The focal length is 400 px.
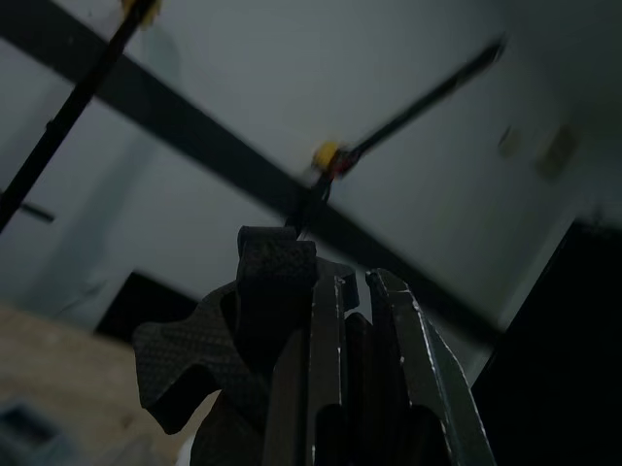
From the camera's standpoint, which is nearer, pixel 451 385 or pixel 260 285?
pixel 451 385

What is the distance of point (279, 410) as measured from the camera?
0.217 feet

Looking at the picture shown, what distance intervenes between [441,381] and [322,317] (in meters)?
0.03

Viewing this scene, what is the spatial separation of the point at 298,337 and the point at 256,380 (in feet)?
0.09

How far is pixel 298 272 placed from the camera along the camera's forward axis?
0.10 metres

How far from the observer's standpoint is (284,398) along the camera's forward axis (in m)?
0.07

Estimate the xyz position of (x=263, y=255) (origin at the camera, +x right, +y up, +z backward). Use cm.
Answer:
(-1.3, -0.6, -10.5)

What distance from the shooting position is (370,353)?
0.08 meters

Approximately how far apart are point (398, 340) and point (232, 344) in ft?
0.16

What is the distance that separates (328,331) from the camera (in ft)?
0.25

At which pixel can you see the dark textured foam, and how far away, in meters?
(219, 340), 0.106 meters

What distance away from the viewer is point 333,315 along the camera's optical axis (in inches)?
3.22

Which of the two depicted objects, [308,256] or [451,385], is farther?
[308,256]

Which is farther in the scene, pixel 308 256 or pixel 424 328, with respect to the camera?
pixel 308 256

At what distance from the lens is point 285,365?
0.242 feet

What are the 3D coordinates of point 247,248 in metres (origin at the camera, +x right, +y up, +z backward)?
(-0.018, -0.004, -0.108)

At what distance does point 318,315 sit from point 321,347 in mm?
10

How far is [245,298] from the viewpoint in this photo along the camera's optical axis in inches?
3.96
